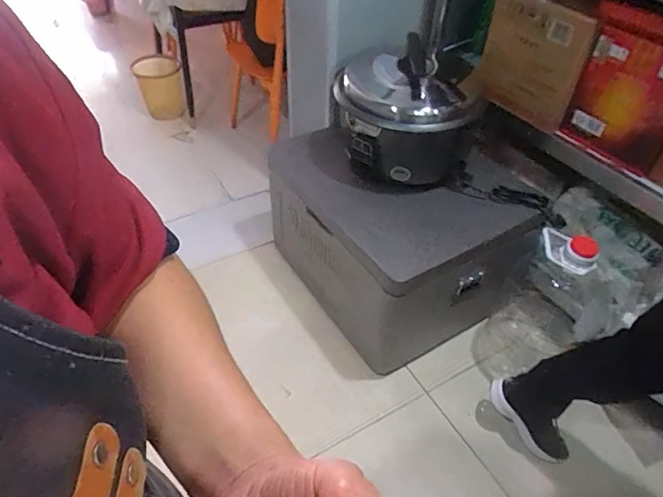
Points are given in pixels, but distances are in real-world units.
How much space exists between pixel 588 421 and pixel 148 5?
2017 mm

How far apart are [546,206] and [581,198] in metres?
0.211

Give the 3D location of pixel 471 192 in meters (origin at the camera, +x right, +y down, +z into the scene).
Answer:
(0.406, -0.163, 1.411)

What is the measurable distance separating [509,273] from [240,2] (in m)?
1.447

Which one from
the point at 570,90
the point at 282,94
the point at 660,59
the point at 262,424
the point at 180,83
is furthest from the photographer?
the point at 180,83

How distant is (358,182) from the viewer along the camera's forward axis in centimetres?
141.3

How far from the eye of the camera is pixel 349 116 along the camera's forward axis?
4.226 ft

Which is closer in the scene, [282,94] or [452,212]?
[452,212]

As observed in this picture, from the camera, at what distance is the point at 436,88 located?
1.395 meters

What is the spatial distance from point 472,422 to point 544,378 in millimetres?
243

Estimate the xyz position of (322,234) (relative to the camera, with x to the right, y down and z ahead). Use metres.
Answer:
(-0.024, -0.040, 1.369)

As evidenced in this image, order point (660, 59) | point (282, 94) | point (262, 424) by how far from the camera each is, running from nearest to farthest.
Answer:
1. point (262, 424)
2. point (660, 59)
3. point (282, 94)

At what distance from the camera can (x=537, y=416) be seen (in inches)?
50.26

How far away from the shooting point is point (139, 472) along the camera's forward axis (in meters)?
0.207

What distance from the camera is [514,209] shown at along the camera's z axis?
1.392 m

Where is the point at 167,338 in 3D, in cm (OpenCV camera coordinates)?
(-10.0, 5.5, 29.7)

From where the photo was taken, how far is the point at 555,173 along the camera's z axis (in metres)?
1.547

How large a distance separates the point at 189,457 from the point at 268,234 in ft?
4.763

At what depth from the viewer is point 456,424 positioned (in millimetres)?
1367

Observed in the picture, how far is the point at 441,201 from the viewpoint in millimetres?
1348

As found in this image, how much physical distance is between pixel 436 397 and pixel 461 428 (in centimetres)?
10.7

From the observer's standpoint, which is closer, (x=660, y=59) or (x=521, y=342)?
(x=660, y=59)

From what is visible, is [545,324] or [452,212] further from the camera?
[545,324]
